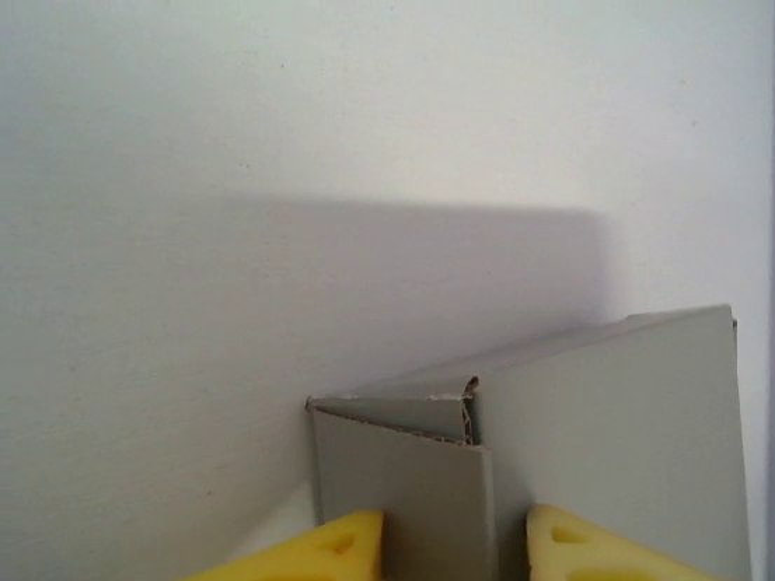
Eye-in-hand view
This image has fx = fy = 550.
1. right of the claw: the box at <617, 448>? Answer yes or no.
Yes.
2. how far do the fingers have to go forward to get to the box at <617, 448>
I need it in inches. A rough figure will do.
1 in.
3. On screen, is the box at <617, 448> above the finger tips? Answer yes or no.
Yes.
